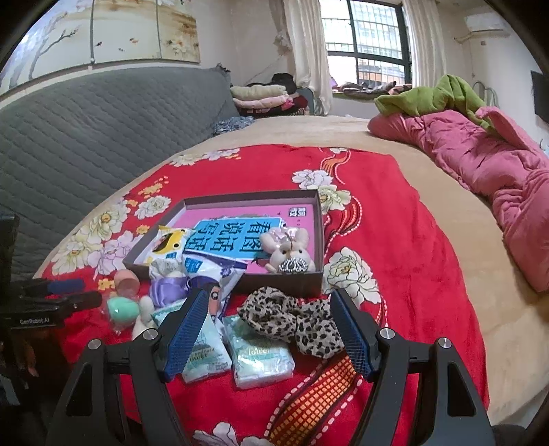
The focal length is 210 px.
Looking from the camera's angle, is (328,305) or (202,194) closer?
(328,305)

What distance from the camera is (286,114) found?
1750 millimetres

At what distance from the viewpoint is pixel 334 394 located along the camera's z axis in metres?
0.14

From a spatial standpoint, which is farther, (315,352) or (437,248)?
(437,248)

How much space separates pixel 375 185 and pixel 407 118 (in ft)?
2.14

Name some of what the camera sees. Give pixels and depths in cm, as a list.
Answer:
- leopard-print scrunchie (294, 320): 18.2 cm
- small plush rabbit (286, 248): 24.1 cm
- tissue pack (262, 355): 17.1 cm

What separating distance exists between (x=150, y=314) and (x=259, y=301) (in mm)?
106

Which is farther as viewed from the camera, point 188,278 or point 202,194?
point 202,194

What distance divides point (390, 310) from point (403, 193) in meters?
0.32

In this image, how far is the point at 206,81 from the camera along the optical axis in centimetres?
125.7

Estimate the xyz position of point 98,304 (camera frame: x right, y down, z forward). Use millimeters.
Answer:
(-188, 76, 166)

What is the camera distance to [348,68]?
8.167 feet

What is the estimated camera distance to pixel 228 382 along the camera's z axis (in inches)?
6.38

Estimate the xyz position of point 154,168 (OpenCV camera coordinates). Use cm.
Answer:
(-52.6, -30.4, 82.5)

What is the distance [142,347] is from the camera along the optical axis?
6.1 centimetres

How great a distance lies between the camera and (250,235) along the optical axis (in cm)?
35.0

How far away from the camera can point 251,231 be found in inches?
14.03

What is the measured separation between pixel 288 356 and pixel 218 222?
29.0 cm
